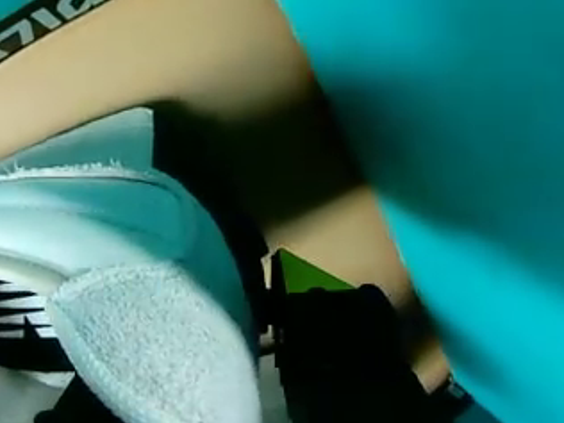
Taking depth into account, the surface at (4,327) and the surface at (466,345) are 19.4 centimeters apart.
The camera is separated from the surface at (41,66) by 13.1 centimeters.
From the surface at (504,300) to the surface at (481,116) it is 6.7 centimeters.
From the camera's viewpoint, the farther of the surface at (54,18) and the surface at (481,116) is the surface at (54,18).
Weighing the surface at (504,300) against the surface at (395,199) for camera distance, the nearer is the surface at (504,300).
